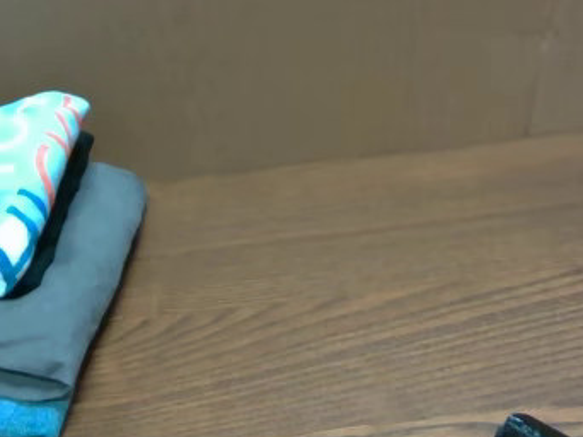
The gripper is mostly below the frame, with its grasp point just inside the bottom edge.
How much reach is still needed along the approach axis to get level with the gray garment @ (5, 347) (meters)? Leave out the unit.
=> 0.180
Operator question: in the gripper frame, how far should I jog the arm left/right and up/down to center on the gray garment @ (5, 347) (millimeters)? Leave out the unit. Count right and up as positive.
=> [-128, -119]
